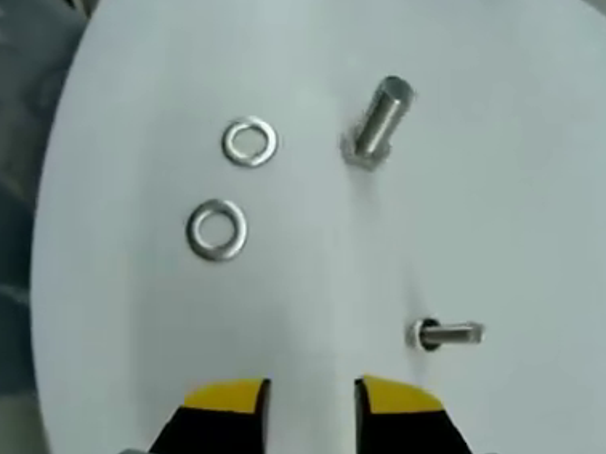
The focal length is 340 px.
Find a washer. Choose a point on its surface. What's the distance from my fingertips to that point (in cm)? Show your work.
Where the fingertips would meet: at (309, 387), depth ≈ 12.5 cm
Washer: at (217, 252), depth ≈ 18.5 cm
Forward = object depth - fingertip depth = 18.5 - 12.5 = 6.0 cm
Right of the fingertips ≈ -5.0 cm
Down from the fingertips ≈ -5.0 cm
Total distance = √(forward² + right² + down²) = √(6.0² + (-5.0)² + (-5.0)²) = 9.3 cm
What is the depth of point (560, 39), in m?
0.317
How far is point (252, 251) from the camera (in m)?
0.189
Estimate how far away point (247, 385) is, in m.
0.094
